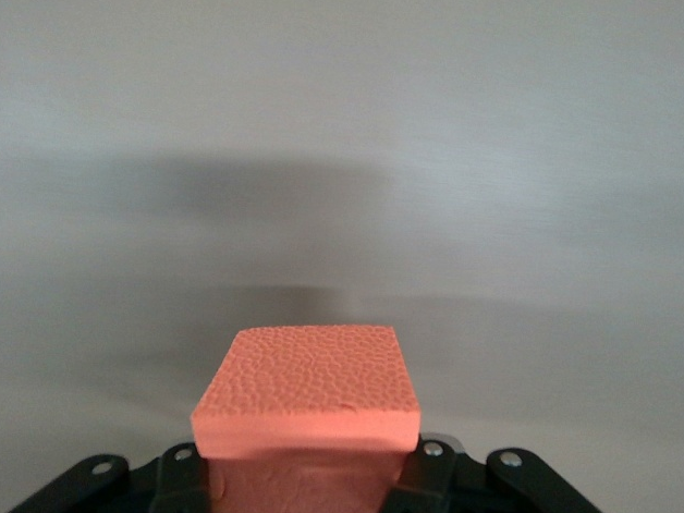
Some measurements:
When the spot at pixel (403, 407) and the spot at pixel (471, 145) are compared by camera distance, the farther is the spot at pixel (471, 145).
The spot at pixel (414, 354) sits 23cm from the camera.
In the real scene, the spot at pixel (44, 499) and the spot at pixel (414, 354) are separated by 18cm, point to point.
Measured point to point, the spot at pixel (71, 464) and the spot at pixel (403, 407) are 25cm apart.
